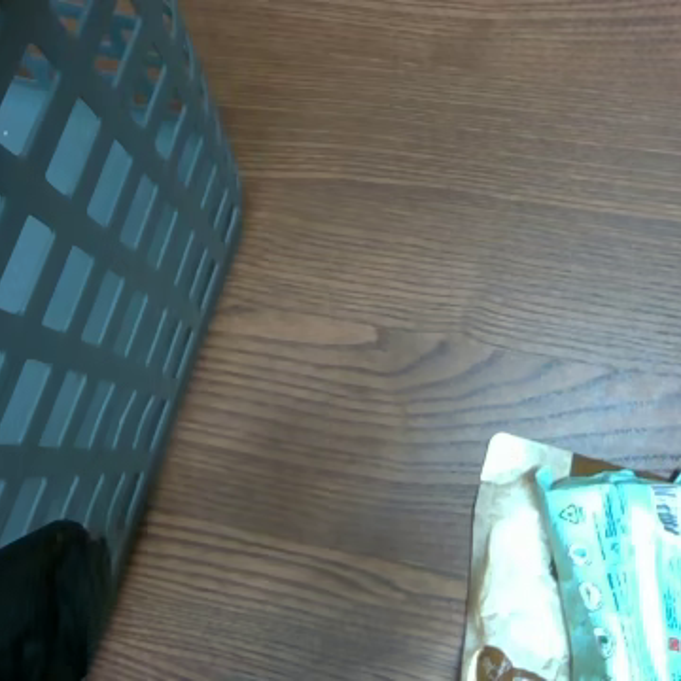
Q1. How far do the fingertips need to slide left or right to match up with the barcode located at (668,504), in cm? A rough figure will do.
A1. right 13

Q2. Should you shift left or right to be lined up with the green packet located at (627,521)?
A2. right

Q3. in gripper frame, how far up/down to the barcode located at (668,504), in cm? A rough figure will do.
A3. down 12

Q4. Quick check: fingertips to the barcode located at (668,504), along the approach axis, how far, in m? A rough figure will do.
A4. 0.16

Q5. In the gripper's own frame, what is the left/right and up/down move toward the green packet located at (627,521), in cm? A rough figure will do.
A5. right 11, down 13

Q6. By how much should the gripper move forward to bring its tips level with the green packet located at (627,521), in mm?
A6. 148

